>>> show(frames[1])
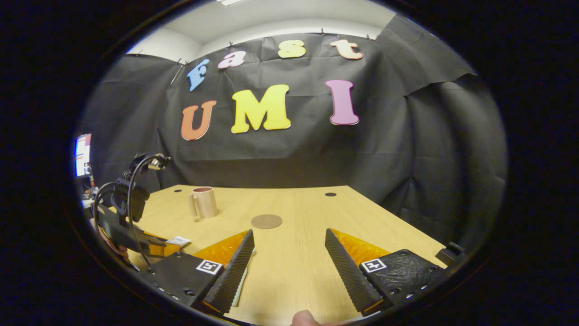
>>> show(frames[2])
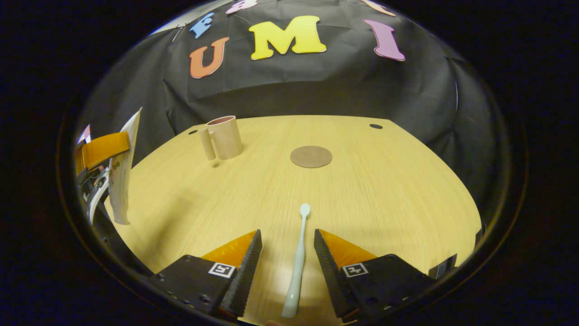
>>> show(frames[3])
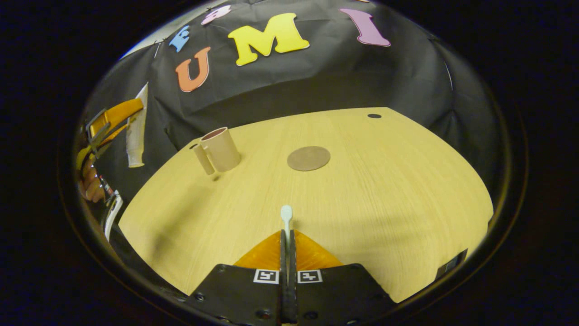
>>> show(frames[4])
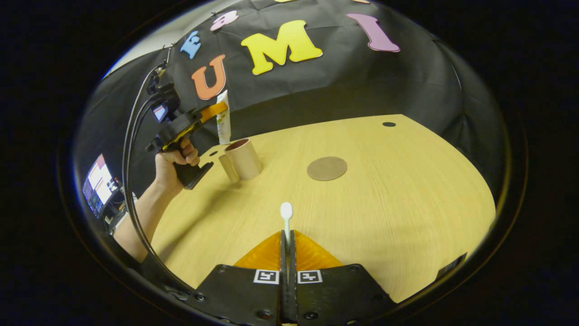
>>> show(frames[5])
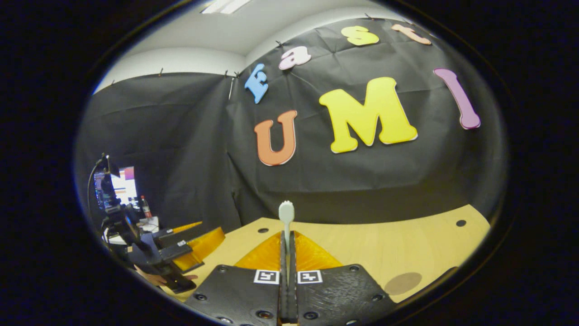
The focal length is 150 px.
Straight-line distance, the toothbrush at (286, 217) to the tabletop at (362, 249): 394 mm.
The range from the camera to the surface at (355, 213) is 545 mm.
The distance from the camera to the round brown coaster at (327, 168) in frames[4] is 339 mm.
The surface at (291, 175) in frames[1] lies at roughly 798 mm from the camera.
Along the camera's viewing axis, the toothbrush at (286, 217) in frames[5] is 132 mm out.
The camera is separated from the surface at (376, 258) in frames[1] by 67 mm.
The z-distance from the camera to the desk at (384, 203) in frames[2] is 197 mm.
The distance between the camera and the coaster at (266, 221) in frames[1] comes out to 410 mm.
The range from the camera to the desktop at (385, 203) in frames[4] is 204 mm.
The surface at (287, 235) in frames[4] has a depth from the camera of 126 mm.
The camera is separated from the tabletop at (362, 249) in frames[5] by 349 mm.
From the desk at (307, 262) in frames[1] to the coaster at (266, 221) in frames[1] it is 212 mm.
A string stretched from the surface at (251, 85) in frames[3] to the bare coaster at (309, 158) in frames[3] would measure 545 mm.
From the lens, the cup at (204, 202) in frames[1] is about 395 mm away.
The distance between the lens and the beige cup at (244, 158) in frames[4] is 352 mm.
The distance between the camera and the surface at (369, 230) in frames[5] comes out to 448 mm.
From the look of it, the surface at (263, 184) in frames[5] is 855 mm from the camera.
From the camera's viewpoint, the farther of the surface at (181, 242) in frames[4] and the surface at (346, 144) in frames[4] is the surface at (346, 144) in frames[4].
